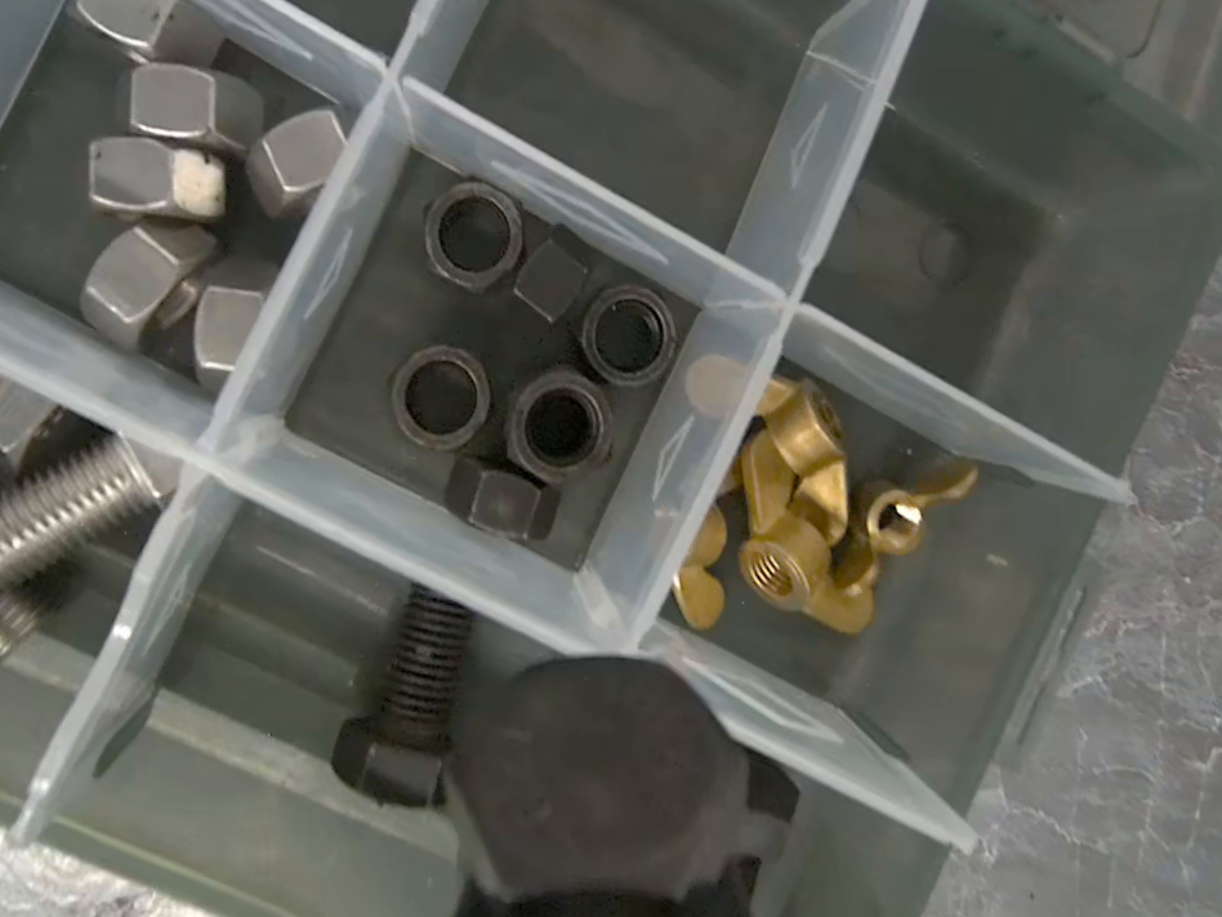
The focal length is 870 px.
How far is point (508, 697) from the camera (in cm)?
8.5
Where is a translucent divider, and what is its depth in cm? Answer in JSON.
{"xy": [837, 351], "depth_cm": 16.2}
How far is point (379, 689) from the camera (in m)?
0.193
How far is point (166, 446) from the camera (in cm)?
13.1
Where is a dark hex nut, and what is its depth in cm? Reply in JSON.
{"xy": [493, 495], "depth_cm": 17.4}
